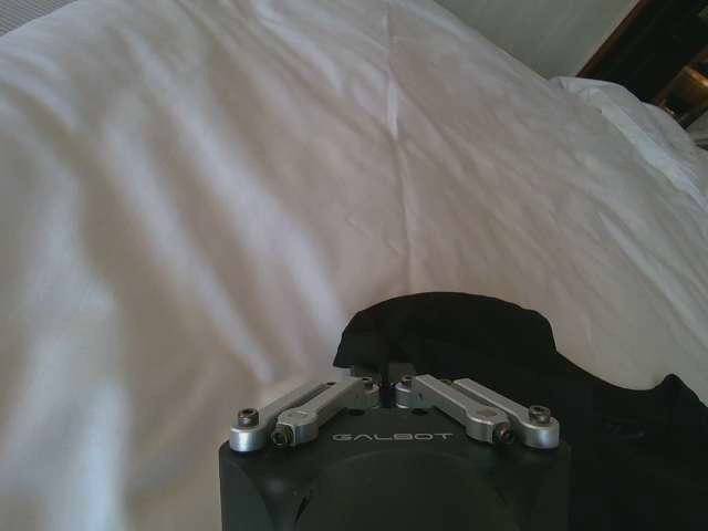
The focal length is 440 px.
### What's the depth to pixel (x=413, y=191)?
34.5 centimeters.

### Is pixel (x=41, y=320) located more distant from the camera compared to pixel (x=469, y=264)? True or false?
False.

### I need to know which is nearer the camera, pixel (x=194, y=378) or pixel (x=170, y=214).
Pixel (x=194, y=378).

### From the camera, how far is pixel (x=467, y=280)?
30.5 centimeters.

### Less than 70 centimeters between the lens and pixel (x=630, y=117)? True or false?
False.

